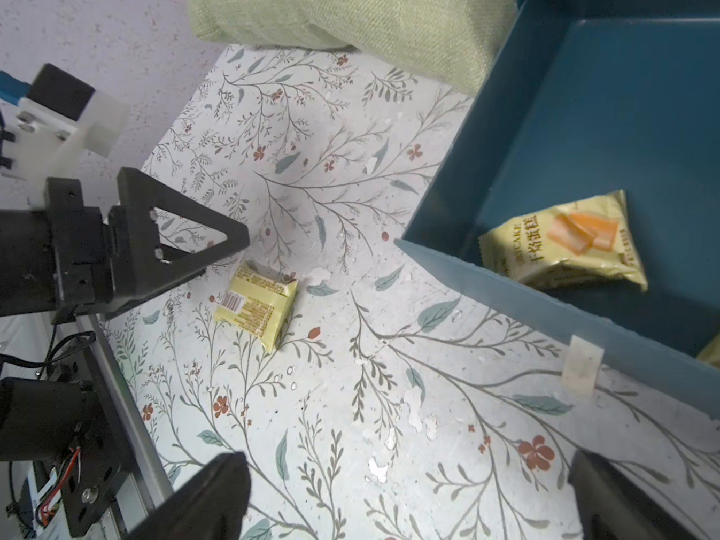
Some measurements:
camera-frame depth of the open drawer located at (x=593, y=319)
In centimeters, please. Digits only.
11.4

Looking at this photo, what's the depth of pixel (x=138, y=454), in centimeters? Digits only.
33.2

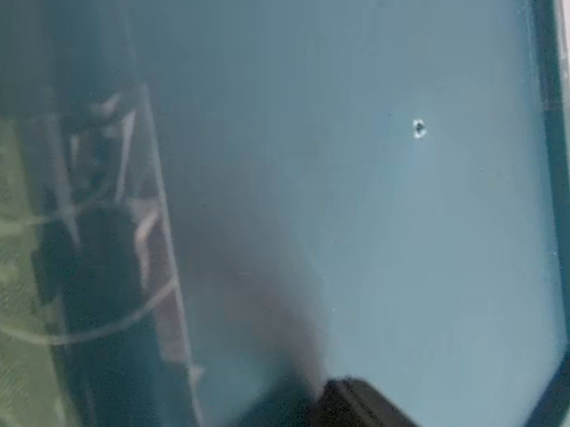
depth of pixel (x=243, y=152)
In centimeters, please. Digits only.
8.9

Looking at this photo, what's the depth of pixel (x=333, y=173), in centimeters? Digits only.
11.0

